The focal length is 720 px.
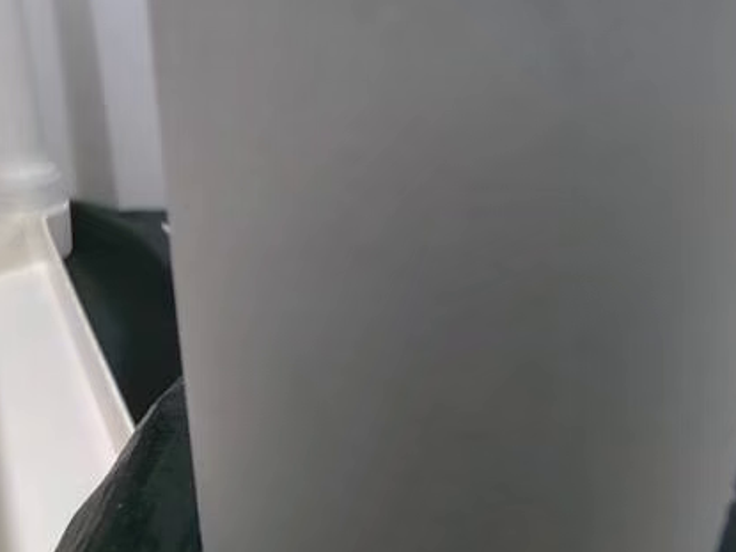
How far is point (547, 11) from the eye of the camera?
43 mm

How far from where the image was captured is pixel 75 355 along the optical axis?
31.7 centimetres

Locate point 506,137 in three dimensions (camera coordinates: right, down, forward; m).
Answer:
(0.009, -0.009, 0.045)

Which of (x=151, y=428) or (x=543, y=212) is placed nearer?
(x=543, y=212)

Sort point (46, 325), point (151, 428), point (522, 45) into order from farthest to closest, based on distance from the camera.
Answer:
1. point (46, 325)
2. point (151, 428)
3. point (522, 45)

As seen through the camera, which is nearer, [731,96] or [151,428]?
[731,96]

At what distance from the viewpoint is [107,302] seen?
0.371 m

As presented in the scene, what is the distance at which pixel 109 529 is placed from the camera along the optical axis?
5.9 centimetres

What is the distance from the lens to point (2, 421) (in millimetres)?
267

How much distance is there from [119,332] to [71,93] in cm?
25.6

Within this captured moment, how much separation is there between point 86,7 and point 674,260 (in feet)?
1.748

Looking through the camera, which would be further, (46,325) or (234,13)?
(46,325)

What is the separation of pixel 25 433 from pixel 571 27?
0.269 m

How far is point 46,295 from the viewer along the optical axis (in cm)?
38.4

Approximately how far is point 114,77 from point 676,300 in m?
0.523

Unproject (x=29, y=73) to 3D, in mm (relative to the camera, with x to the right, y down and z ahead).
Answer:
(-227, -135, 469)

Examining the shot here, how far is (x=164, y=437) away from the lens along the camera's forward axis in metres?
0.067

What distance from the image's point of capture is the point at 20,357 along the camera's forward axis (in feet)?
1.032

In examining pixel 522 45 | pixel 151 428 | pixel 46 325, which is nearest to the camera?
pixel 522 45

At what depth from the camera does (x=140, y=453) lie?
0.214 ft

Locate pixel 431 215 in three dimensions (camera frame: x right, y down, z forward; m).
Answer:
(0.004, -0.004, 0.047)

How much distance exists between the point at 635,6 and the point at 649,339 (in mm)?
23
